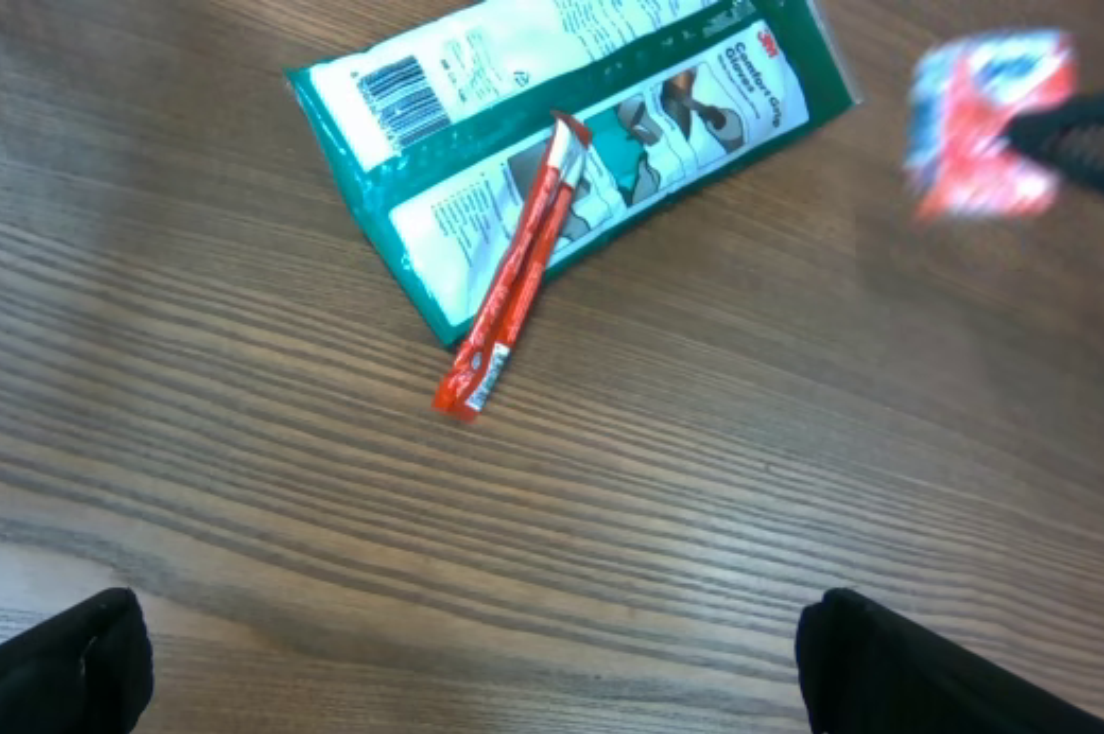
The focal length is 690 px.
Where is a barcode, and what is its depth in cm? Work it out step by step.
Pixel: (393, 88)
Opposite edges: (384, 68), (422, 136)
Size in pixels = √((422 − 384)² + (136 − 68)²) = 78 px
Physical size ≈ 3.5 cm
Depth = focal length × physical size / size in pixels = 690 × 3.5 / 78 = 31.0 cm
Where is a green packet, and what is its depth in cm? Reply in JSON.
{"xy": [701, 81], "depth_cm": 35.9}
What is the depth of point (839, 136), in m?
0.40
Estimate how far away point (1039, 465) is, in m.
0.43
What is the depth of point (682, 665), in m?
0.35
